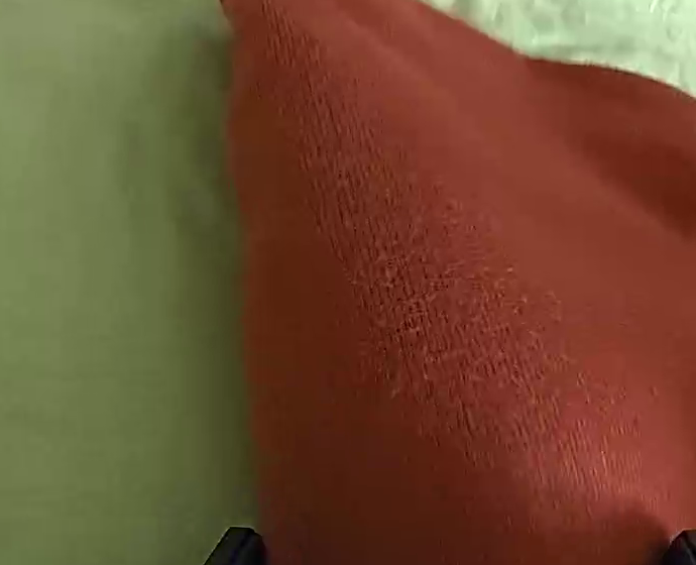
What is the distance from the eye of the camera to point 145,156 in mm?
176

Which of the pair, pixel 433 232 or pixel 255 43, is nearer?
pixel 433 232

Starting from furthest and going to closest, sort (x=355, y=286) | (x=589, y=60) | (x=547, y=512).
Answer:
(x=589, y=60)
(x=355, y=286)
(x=547, y=512)

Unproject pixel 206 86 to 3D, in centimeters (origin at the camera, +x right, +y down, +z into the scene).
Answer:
(-4.9, -6.5, 19.7)

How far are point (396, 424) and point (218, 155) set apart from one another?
10.8 cm

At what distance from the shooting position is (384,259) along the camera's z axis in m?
0.125

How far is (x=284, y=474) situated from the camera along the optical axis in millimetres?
116

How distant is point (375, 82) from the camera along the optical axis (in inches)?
6.01

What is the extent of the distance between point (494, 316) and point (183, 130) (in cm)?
11.6

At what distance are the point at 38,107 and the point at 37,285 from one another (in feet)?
0.226

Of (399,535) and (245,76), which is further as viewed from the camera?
(245,76)

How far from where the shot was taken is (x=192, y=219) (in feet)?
0.549

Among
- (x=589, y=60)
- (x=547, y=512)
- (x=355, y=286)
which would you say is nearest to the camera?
(x=547, y=512)

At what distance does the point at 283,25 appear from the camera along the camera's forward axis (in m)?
0.161

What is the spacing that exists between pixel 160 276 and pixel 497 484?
9.9 centimetres

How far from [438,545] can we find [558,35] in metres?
0.281

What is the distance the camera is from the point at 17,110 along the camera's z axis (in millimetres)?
175

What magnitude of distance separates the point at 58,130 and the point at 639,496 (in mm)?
185

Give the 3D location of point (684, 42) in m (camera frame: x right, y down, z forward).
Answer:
(0.212, -0.168, 0.348)

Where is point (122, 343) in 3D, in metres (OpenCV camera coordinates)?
(-0.055, 0.013, 0.143)

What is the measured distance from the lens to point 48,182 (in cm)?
16.3

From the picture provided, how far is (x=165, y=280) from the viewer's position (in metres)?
0.155
